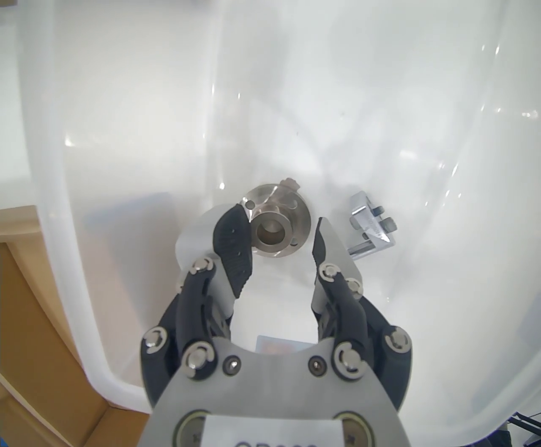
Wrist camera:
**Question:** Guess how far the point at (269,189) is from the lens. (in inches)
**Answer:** 5.6 inches

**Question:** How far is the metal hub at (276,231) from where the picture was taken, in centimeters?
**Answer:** 14.1 centimeters

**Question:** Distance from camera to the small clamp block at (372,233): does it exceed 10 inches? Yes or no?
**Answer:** no

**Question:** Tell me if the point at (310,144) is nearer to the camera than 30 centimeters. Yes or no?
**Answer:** yes

